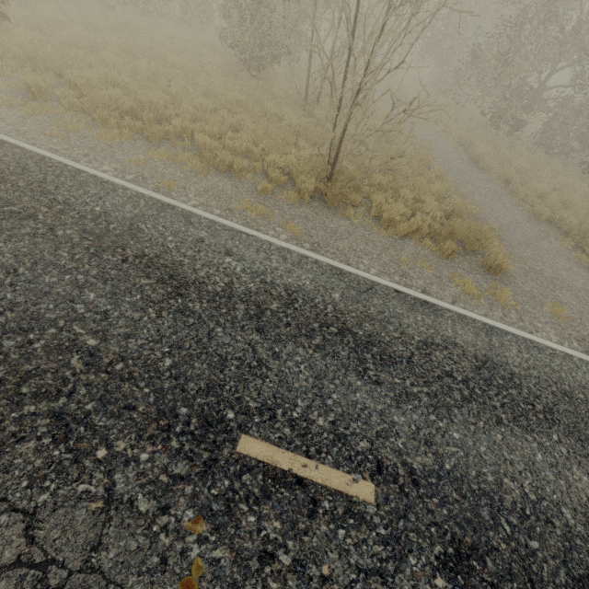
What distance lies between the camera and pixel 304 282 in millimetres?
5055

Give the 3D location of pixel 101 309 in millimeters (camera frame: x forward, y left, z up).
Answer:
(3699, 2422, -191)

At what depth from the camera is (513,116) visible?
1552 cm

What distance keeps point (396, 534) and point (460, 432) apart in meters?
1.59

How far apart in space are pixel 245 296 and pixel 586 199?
1651 centimetres

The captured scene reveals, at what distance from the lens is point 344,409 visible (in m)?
3.61

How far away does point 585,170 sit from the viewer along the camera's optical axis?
15.8m

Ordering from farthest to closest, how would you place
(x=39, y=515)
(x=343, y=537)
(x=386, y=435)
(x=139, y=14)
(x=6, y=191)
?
1. (x=139, y=14)
2. (x=6, y=191)
3. (x=386, y=435)
4. (x=343, y=537)
5. (x=39, y=515)

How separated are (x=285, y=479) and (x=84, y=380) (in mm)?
2331

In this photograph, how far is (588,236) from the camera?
10336 millimetres

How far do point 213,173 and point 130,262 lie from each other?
3694 mm

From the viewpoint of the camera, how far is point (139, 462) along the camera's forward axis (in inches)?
108

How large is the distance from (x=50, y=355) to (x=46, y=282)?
1.13 meters

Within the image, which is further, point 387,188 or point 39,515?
point 387,188

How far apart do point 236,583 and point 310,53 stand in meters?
13.9

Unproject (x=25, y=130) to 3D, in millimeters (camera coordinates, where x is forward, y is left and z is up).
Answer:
(6375, 5827, 3556)

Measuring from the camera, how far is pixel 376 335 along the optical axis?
461cm

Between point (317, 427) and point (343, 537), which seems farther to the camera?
point (317, 427)

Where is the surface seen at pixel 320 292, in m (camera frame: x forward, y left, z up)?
(4.98, -0.44, 0.04)

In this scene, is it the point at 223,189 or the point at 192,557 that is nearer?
the point at 192,557

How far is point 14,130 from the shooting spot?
6.23 meters

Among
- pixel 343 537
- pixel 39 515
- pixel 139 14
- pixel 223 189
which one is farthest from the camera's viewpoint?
pixel 139 14

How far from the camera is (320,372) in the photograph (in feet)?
12.7
